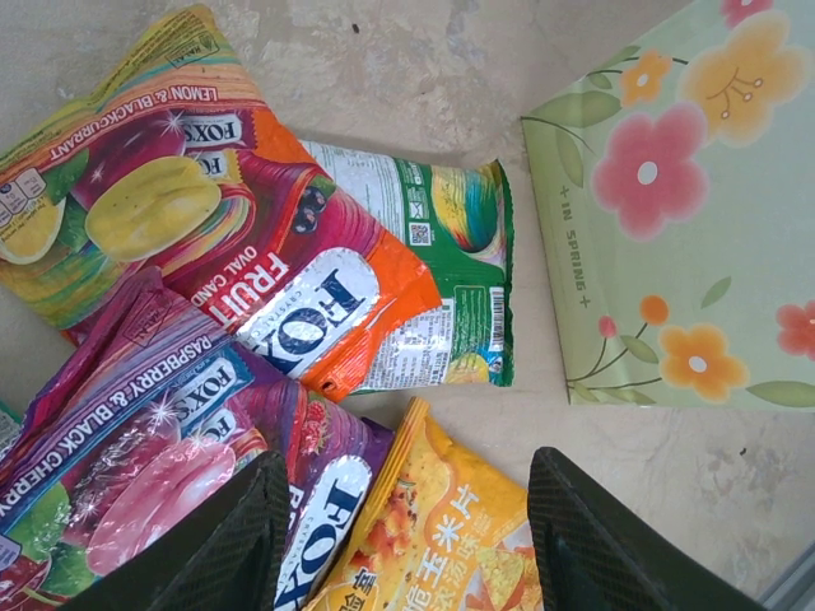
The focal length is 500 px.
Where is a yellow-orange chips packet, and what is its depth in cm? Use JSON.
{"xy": [439, 540], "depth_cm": 25.5}
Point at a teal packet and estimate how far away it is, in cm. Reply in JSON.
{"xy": [451, 213], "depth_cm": 26.5}
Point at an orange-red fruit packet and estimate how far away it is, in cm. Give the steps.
Position in the image: (171, 171)
Edge pixels: (69, 104), (306, 385)
Apparent size = sqrt((306 - 69)**2 + (385 - 104)**2) = 368 px
Real size ~ 14.8 cm
Depth = focal length * real size / apparent size = 500 * 14.8 / 368 = 20.1 cm
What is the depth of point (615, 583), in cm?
6.2
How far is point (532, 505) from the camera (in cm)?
9.2
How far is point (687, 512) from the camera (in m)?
0.392
